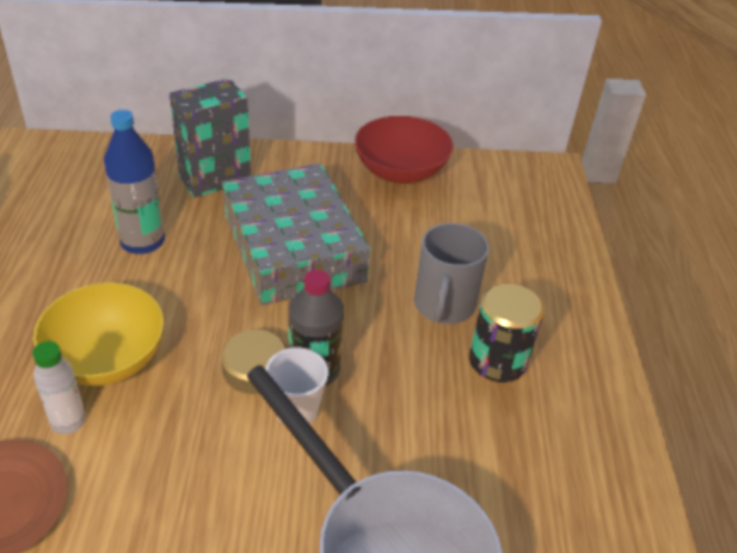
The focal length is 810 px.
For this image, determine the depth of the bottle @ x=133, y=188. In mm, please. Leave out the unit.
1092

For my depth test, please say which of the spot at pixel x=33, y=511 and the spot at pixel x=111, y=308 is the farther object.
spot at pixel x=111, y=308

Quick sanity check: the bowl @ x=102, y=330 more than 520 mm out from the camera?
yes

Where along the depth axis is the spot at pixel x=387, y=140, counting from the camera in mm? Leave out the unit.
1392

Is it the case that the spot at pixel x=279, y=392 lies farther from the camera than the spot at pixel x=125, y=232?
no

